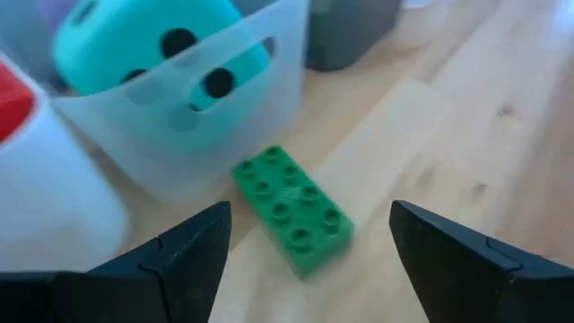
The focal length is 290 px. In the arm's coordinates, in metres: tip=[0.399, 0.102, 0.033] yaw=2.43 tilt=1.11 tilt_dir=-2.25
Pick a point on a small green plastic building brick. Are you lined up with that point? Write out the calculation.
Small green plastic building brick: at (293, 209)
Going straight down, the gripper lands at: (316, 238)
Error right in the image ≈ -0.010 m
Error up in the image ≈ 0.014 m
Image right, in the arm's axes = (cos(yaw), sin(yaw)) = (cos(2.43), sin(2.43)) = (-0.757, 0.653)
Image up, in the arm's axes = (-sin(yaw), cos(yaw)) = (-0.653, -0.757)
Move = error right × image right + error up × image up = -0.010 × (-0.757, 0.653) + 0.014 × (-0.653, -0.757) = (-0.002, -0.017) m
New position = tip + move = (0.399, 0.102) + (-0.002, -0.017) = (0.397, 0.085) m
Length of the move = √((-0.002)² + (-0.017)²) = 0.017 m
Lined up (within 0.02 m)? 0.017 < 0.02, so yes
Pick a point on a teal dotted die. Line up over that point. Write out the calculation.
Teal dotted die: at (153, 45)
Going straight down, the gripper lands at: (316, 238)
Error right in the image ≈ -0.063 m
Error up in the image ≈ 0.058 m
Image right, in the arm's axes = (cos(yaw), sin(yaw)) = (cos(2.43), sin(2.43)) = (-0.757, 0.653)
Image up, in the arm's axes = (-sin(yaw), cos(yaw)) = (-0.653, -0.757)
Move = error right × image right + error up × image up = -0.063 × (-0.757, 0.653) + 0.058 × (-0.653, -0.757) = (0.010, -0.085) m
New position = tip + move = (0.399, 0.102) + (0.010, -0.085) = (0.409, 0.017) m
Length of the move = √(0.010² + (-0.085)²) = 0.086 m
Already lined up (within 0.02 m)? 0.086 ≥ 0.02, so no
